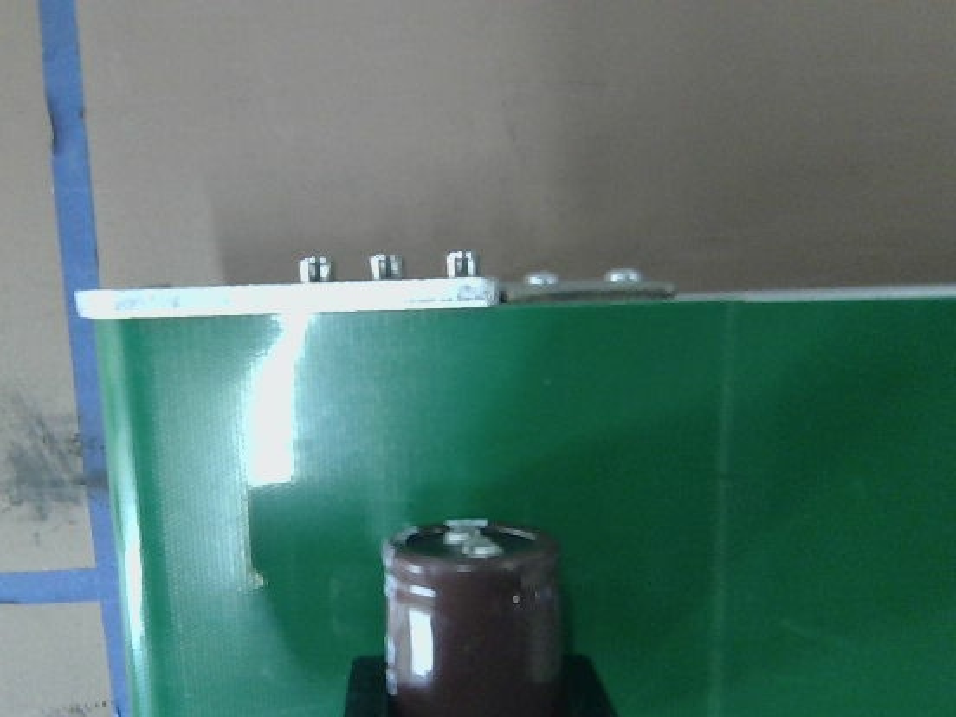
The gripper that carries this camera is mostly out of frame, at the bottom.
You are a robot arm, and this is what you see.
1. Find the depth of the capacitor near (470, 665).
(A) 4 cm
(B) 13 cm
(C) 7 cm
(B)
2. up/down in my cam frame to face the capacitor near (470, 665)
(A) up
(B) down
(A)
